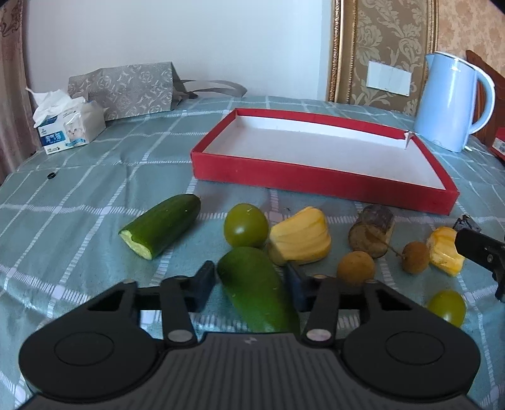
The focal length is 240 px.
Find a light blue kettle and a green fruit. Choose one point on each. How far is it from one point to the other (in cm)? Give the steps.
Light blue kettle: pixel (437, 117), depth ≈ 38.3 cm
Green fruit: pixel (246, 225), depth ≈ 16.7 cm
Difference across the image ≈ 48.9 cm
Depth difference = 38.3 - 16.7 = 21.6 cm
Straight-line distance = √(difference across the image² + depth difference²) = √(48.9² + 21.6²) = 53.5 cm
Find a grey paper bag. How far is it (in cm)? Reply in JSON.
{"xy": [141, 89], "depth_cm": 43.9}
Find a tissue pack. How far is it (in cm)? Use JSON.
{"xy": [78, 125], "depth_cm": 34.4}
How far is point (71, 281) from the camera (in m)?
0.149
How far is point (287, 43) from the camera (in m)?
0.614
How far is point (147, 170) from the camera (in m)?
0.282
